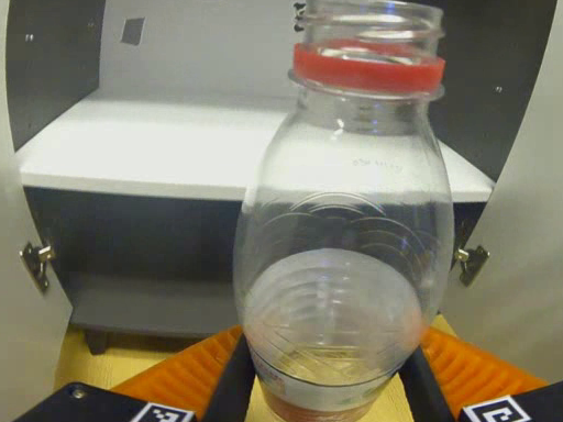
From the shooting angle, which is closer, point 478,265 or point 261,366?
point 261,366

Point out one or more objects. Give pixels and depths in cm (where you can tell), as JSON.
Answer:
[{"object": "open cabinet", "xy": [238, 146], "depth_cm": 34.0}, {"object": "clear plastic bottle", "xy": [340, 222]}]

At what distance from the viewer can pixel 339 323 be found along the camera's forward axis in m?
0.09

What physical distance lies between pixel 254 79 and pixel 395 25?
1.541 ft

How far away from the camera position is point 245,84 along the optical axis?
490 mm

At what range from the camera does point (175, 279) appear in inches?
16.07

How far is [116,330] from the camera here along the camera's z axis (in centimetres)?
33.6

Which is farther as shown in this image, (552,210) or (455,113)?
(455,113)

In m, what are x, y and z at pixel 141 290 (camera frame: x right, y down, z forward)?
(-0.165, 0.110, 0.383)

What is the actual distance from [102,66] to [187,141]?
24.6cm

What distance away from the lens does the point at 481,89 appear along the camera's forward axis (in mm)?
350

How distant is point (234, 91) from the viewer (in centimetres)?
49.6

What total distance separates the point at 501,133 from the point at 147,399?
401 mm

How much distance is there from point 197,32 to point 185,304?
403 millimetres

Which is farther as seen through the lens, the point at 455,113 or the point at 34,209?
the point at 455,113

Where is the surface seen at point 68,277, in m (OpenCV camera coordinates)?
(-0.261, 0.101, 0.369)

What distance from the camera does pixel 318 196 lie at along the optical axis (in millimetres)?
78

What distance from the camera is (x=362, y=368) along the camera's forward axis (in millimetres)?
102
